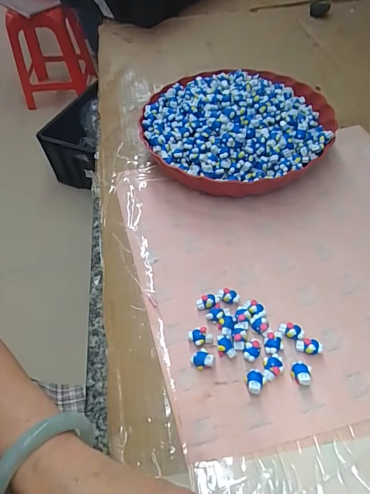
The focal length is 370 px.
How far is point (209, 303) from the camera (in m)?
0.35
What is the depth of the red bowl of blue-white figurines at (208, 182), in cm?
47.2
